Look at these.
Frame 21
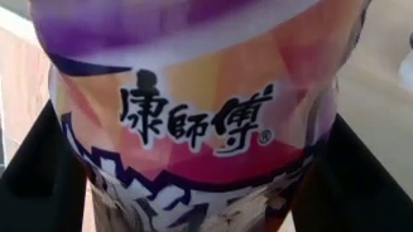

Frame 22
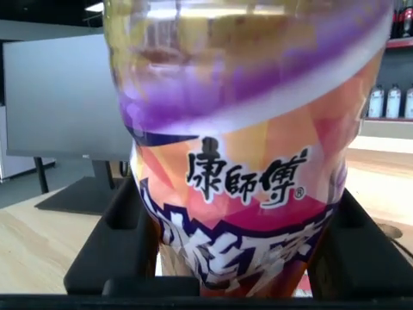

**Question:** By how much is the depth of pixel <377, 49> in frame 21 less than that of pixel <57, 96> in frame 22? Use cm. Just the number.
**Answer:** 26.0

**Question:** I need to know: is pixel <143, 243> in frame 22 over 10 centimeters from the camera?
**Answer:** no

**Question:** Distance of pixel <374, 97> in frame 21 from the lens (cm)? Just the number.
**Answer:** 32.0

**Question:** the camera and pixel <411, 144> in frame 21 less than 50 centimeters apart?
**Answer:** yes

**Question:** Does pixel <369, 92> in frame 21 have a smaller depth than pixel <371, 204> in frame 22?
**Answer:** yes

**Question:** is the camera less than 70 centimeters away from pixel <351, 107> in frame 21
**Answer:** yes

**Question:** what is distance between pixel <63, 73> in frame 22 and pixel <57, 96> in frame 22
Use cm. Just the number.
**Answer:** 5.2

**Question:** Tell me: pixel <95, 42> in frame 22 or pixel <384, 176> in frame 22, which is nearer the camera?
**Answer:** pixel <384, 176> in frame 22

